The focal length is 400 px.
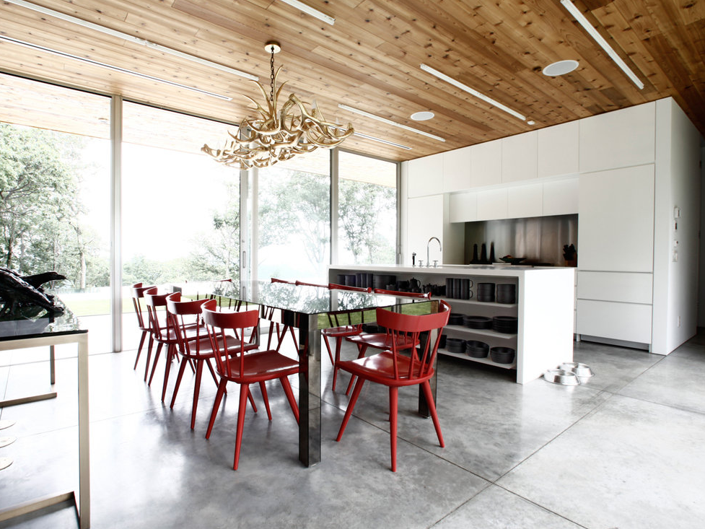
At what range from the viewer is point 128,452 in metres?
2.10

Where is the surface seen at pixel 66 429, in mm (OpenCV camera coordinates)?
(-1773, 1014, 2370)

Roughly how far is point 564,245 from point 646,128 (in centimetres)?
182

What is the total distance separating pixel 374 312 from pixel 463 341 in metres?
1.85

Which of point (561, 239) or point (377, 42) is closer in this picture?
point (377, 42)

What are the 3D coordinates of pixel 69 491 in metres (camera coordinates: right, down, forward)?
(-1.24, 0.99, 1.68)

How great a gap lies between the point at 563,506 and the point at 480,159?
214 inches

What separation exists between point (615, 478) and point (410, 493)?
3.33 feet

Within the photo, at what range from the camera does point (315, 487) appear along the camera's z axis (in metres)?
1.85

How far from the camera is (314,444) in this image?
2.05 meters

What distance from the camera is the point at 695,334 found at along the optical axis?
19.3 ft

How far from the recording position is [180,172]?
5.04m

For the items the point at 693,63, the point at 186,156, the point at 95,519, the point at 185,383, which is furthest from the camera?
the point at 186,156

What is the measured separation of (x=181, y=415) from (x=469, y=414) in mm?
1932

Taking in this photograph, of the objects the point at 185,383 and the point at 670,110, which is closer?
the point at 185,383

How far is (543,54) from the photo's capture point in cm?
372

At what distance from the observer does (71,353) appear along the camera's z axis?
162 inches

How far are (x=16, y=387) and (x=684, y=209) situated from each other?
7179 mm

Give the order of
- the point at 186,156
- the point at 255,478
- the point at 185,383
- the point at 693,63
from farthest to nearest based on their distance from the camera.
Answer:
the point at 186,156
the point at 693,63
the point at 185,383
the point at 255,478

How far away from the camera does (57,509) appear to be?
1.62 meters

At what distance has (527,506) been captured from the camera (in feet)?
5.80

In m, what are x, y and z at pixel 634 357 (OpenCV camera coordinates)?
(2.99, 0.99, 4.51)

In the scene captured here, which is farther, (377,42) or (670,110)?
(670,110)
